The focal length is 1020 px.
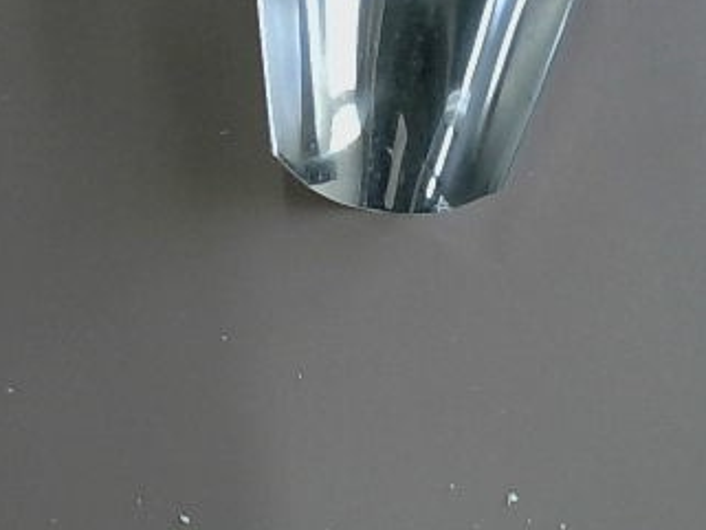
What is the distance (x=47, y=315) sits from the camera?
319mm

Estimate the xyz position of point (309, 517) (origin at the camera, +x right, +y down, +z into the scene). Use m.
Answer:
(-0.014, 0.079, 0.319)

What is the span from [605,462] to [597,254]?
64mm

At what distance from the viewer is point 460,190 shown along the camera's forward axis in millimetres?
298

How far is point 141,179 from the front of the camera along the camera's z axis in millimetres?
316

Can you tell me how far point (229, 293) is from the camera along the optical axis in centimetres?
31.6

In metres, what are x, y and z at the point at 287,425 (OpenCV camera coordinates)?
(-0.021, 0.050, 0.318)

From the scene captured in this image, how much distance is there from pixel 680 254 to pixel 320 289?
11.1 cm

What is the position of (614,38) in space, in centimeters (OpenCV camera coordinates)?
(7.9, -6.9, 30.8)

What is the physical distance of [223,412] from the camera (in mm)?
318

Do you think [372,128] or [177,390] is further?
[177,390]

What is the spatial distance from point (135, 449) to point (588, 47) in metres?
0.187

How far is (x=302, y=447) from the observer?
1.043 feet

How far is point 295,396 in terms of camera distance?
1.041 feet

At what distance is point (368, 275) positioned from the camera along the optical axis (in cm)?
31.5

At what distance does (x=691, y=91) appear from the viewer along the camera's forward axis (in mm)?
308

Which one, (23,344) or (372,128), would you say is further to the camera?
(23,344)

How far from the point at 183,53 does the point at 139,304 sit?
0.260ft

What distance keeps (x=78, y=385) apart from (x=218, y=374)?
0.146ft

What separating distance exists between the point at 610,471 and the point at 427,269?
0.084m
